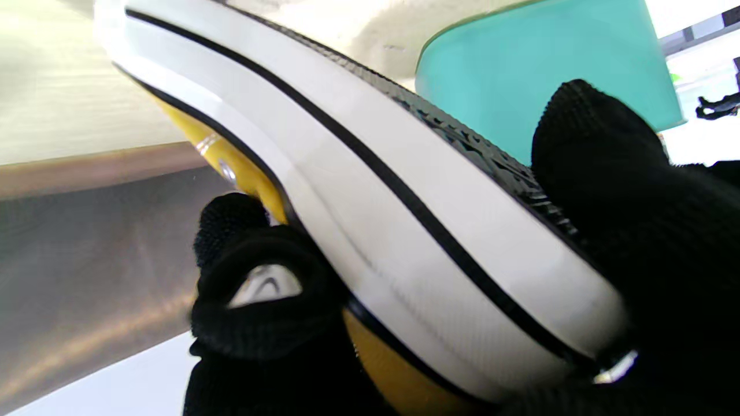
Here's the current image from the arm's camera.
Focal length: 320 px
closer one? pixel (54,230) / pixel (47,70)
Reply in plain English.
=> Of pixel (54,230) and pixel (47,70), the lower depth value goes to pixel (47,70).
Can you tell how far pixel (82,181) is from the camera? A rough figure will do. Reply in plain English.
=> The distance between the lens and pixel (82,181) is 13 in.
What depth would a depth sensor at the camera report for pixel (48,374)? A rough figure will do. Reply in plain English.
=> Measured from the camera, pixel (48,374) is 12 in away.
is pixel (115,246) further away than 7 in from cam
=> Yes
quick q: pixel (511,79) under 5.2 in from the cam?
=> No
